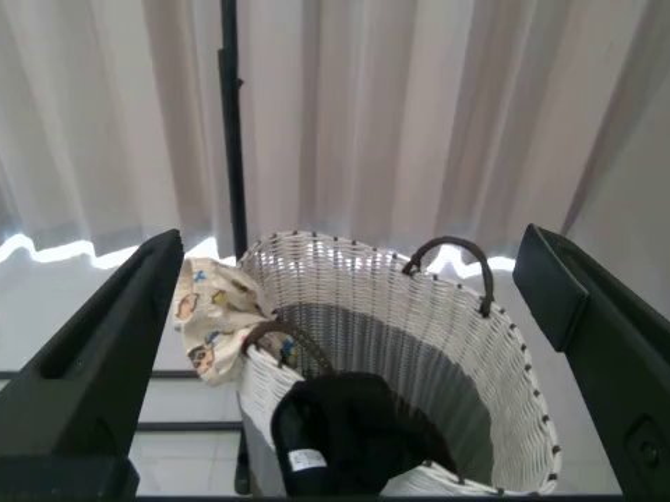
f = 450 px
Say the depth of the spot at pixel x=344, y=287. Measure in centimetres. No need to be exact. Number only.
82

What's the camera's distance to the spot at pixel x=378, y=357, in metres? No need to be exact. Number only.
0.85

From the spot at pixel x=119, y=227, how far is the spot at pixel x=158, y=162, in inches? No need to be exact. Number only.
12

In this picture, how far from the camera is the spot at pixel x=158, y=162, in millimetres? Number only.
1176

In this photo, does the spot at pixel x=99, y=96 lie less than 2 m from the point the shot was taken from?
Yes

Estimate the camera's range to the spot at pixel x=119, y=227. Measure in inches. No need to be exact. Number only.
53

